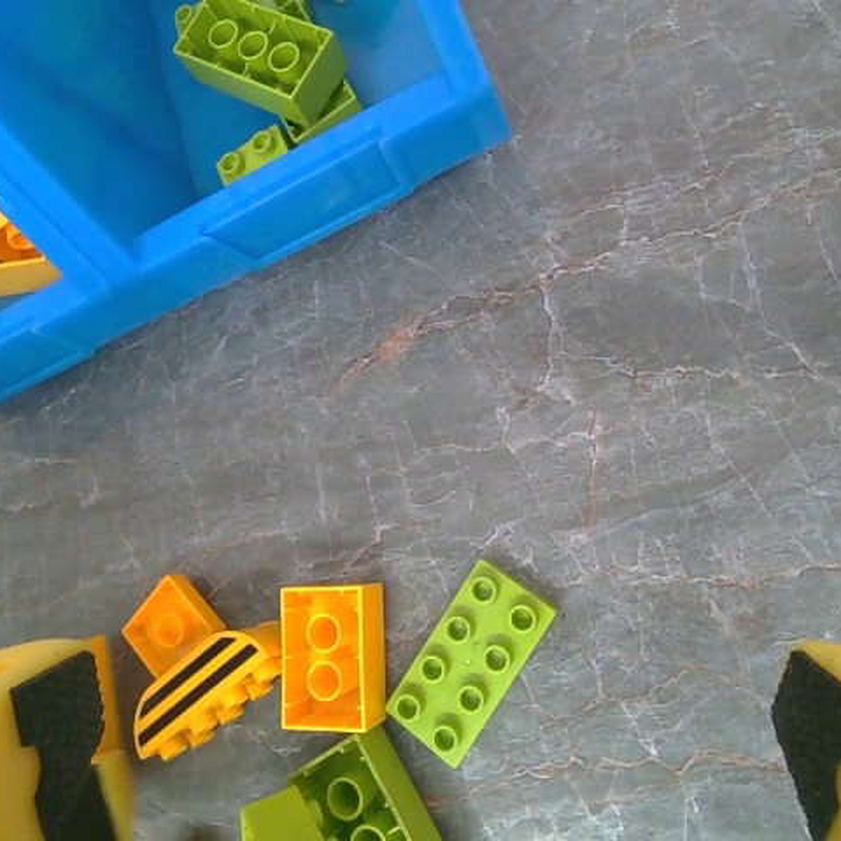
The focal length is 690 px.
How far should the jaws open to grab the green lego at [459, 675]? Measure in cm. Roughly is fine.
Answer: 3
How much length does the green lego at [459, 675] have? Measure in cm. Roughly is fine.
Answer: 6
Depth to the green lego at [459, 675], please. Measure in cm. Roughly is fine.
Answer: 23
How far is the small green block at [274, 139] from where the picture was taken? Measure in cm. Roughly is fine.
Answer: 28
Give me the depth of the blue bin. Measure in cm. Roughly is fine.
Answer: 24
